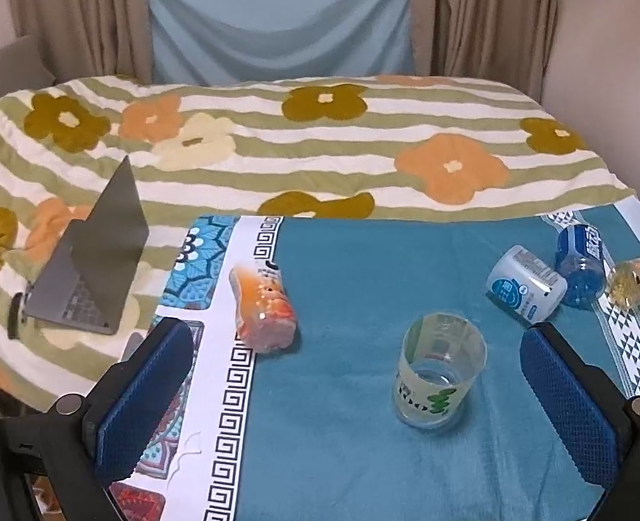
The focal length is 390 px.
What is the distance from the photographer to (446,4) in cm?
122.3

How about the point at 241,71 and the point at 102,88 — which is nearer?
the point at 102,88

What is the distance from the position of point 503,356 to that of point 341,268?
8.53 inches

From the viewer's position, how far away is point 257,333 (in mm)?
365

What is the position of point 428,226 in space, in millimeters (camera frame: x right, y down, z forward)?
(148, -46, 519)

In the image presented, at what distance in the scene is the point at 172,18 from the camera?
1.311 meters

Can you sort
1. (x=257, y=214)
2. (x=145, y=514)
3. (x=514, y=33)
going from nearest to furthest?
(x=145, y=514) → (x=257, y=214) → (x=514, y=33)

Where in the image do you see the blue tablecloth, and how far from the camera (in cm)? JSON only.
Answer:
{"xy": [348, 457], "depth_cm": 31.9}

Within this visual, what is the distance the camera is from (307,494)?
29.6 cm

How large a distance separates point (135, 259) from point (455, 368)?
2.218 feet

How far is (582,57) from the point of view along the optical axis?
3.306 ft

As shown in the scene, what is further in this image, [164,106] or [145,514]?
[164,106]

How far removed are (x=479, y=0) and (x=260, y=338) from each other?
1.509 metres

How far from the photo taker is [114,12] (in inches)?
45.51

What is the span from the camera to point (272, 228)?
1.736 feet

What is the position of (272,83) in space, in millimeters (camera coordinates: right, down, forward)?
(-180, -620, 1275)

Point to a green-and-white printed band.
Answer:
(430, 394)

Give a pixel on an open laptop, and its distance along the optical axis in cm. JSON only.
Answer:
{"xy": [93, 260], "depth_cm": 58.2}

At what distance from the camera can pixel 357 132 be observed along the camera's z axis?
1029 mm

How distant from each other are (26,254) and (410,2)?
5.028 ft
